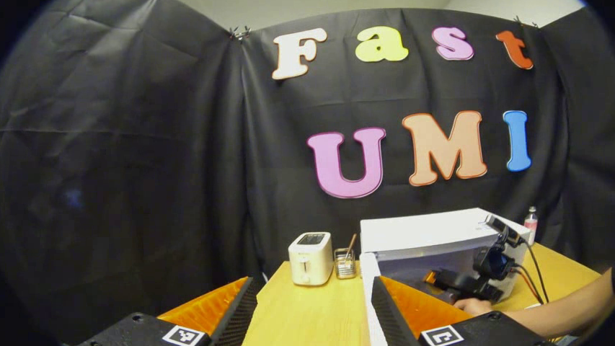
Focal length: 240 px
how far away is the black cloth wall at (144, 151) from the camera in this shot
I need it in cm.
Around 52.5 centimetres.
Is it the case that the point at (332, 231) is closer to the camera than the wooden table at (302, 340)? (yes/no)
No
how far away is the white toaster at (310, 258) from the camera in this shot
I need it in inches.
Roughly 26.1 inches from the viewpoint.
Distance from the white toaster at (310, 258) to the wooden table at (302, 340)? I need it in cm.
Roughly 29.9 centimetres in a straight line.
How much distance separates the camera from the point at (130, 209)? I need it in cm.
Estimated at 45.5 centimetres.
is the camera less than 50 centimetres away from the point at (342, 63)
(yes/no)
No
